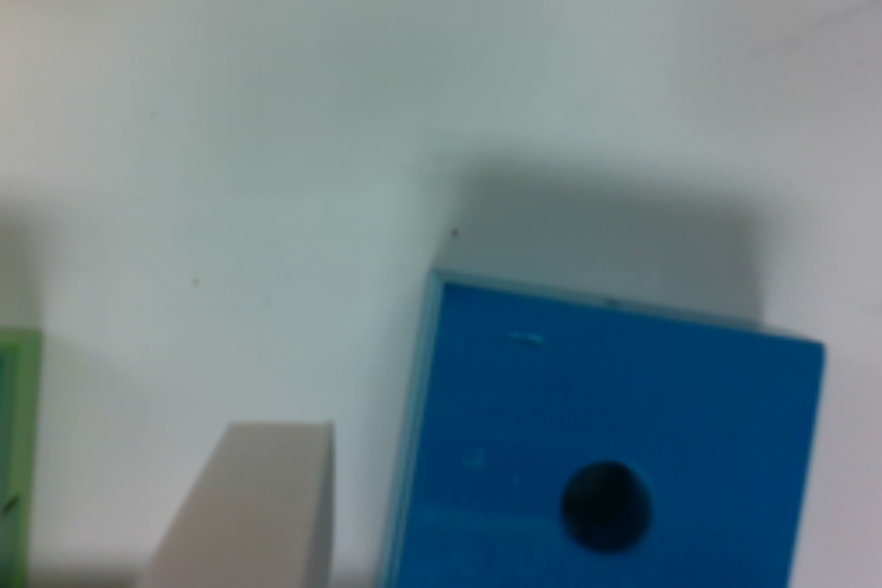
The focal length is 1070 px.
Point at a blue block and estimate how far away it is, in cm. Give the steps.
Pixel: (603, 449)
Edges: (412, 437), (800, 494)
Span in the image = √((800 − 412)² + (494 − 437)²) = 392 px
Real span ≈ 7.0 cm
Depth = focal length × real span ÷ span in the image = 1070 × 7.0 ÷ 392 = 19.1 cm
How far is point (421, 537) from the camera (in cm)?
18.9
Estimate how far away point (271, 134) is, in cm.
21.7
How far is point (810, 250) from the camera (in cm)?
22.4
